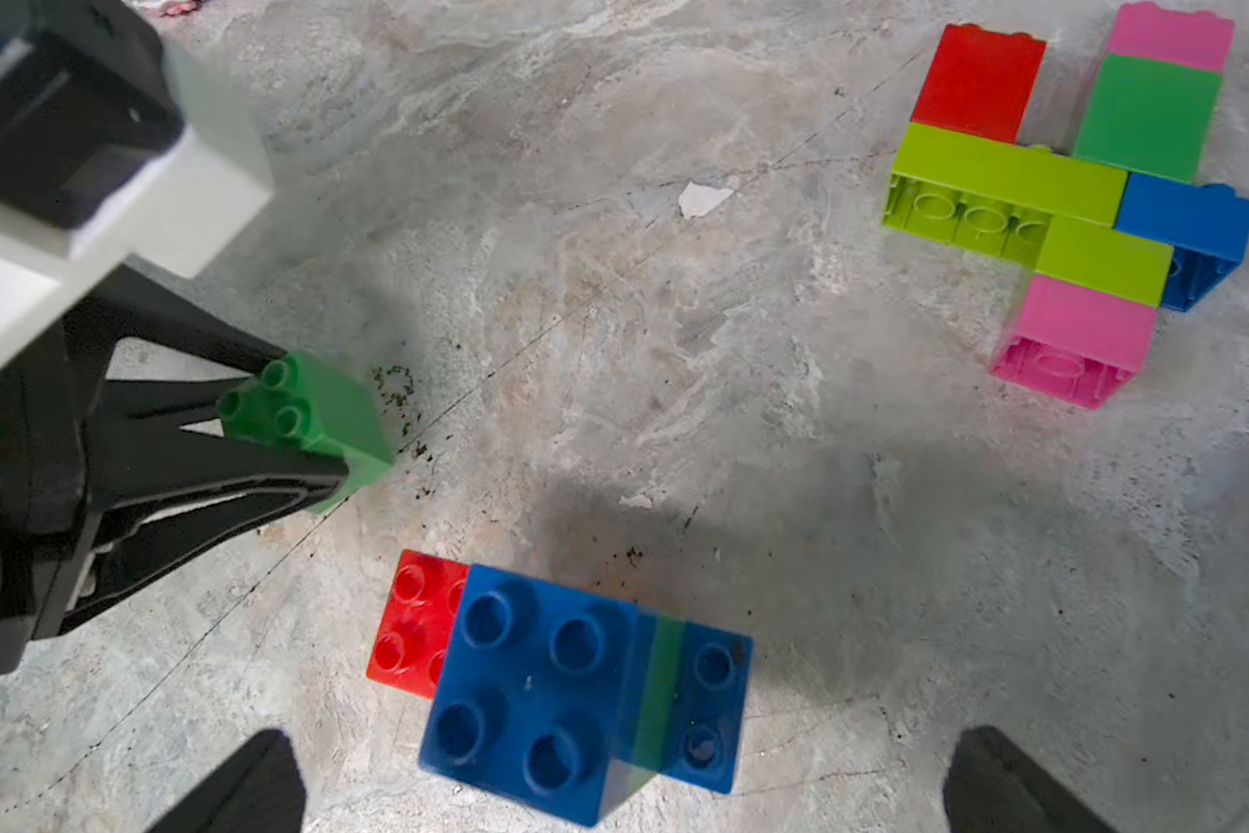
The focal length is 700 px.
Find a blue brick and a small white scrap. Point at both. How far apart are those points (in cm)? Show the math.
Blue brick: pixel (1184, 216), depth ~ 20.6 cm
Small white scrap: pixel (695, 204), depth ~ 27.9 cm
Gap in the image plane ~ 13.6 cm
Depth gap = 27.9 - 20.6 = 7.3 cm
Total distance = sqrt(gap in the image plane**2 + depth gap**2) = sqrt(13.6**2 + 7.3**2) = 15.4 cm
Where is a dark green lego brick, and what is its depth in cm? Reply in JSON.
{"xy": [1150, 109], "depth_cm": 21.9}
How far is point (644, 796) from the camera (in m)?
0.210
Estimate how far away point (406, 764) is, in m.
0.226
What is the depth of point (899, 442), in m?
0.231
